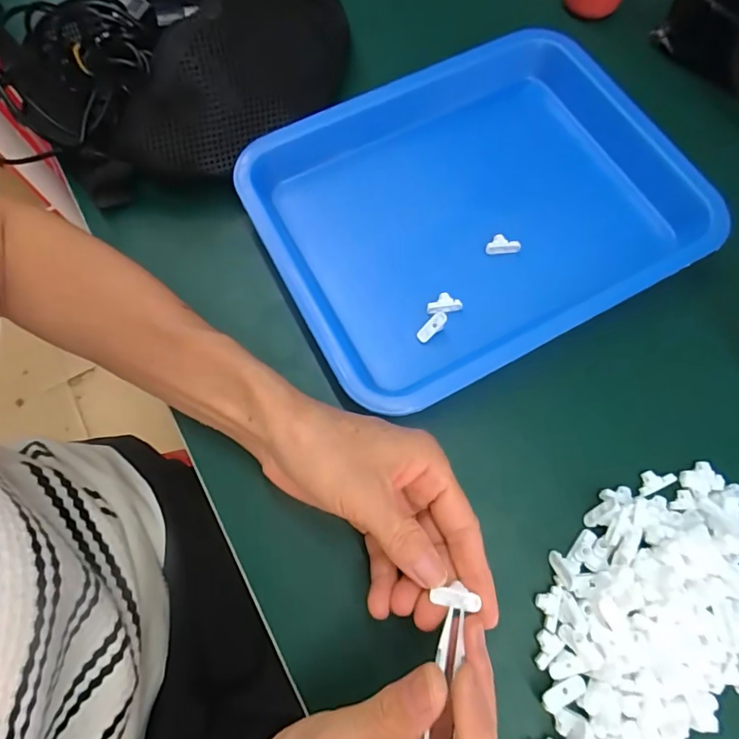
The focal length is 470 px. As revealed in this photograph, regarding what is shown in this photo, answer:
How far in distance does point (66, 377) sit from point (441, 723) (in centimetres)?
116.2

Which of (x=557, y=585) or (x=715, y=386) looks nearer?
(x=557, y=585)

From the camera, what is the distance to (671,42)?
1.275 ft

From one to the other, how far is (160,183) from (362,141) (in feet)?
0.499

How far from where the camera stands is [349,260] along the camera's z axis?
34.3 cm

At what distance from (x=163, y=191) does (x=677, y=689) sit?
430mm

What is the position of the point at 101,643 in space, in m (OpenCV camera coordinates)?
(-0.162, 0.166, 0.287)

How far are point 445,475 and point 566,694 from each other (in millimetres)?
131

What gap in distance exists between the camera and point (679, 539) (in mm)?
257

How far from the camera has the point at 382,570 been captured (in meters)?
0.241

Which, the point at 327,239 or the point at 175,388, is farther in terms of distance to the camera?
the point at 327,239

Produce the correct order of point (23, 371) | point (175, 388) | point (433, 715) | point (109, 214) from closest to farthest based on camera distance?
point (433, 715)
point (175, 388)
point (109, 214)
point (23, 371)

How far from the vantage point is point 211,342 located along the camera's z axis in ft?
0.832

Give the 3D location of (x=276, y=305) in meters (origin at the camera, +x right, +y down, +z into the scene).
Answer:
(-0.065, -0.045, 0.326)

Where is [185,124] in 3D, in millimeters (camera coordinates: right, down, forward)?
(-125, -166, 317)

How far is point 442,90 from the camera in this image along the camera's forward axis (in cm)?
35.9

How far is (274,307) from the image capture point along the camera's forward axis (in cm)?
32.6

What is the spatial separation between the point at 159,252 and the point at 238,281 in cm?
6.5

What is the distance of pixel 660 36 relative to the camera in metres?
0.394

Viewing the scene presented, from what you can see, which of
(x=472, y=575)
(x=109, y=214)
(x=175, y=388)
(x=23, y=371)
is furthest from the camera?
(x=23, y=371)

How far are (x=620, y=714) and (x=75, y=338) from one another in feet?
1.143

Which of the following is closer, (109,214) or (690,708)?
(690,708)

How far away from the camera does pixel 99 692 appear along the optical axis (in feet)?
0.963
